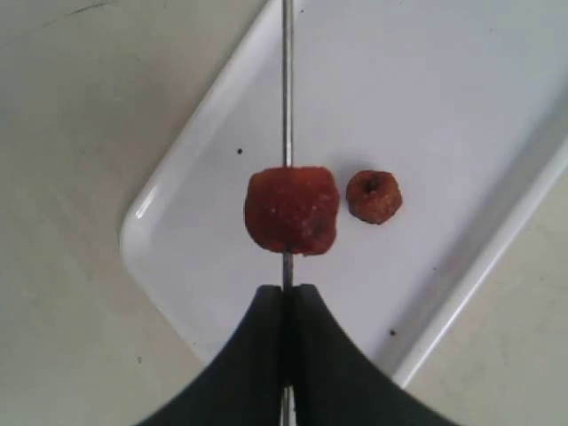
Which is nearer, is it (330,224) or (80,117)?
(330,224)

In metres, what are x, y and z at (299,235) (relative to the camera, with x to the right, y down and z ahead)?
(0.004, 0.010, 0.102)

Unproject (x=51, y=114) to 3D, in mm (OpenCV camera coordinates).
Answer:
(-194, -67, 370)

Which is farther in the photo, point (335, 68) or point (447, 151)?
point (335, 68)

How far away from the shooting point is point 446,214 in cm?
19.8

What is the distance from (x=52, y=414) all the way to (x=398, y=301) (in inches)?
9.36

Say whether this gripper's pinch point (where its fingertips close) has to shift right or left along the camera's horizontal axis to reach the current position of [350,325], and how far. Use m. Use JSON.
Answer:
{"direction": "right", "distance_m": 0.030}

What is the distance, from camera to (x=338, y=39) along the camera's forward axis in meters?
0.249

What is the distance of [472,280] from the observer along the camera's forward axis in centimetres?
18.3

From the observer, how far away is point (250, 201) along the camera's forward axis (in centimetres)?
10.9

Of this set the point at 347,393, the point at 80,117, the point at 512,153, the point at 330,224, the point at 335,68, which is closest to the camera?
the point at 347,393

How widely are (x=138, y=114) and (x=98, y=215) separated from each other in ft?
0.254

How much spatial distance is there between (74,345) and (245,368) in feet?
0.851

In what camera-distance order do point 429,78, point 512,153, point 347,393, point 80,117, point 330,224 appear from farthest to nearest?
1. point 80,117
2. point 429,78
3. point 512,153
4. point 330,224
5. point 347,393

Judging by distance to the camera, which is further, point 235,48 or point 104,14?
point 104,14

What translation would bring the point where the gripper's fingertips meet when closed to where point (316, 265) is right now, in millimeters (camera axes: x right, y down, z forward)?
(15, 2, 101)

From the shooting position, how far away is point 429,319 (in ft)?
0.614

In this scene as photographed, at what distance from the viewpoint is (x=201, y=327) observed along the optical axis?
0.243m

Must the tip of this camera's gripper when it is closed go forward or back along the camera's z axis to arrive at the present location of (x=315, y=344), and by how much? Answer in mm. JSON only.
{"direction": "back", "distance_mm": 35}

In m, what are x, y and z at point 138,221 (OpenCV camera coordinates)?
(-0.093, 0.017, 0.282)

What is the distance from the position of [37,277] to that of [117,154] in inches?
4.31

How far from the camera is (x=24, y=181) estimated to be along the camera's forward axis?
36.5 centimetres

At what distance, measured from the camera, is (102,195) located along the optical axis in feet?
1.034

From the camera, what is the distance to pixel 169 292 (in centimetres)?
26.0

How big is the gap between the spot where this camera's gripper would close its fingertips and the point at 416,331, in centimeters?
9.2

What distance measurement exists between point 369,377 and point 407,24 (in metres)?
0.204

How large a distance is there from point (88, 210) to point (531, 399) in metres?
0.287
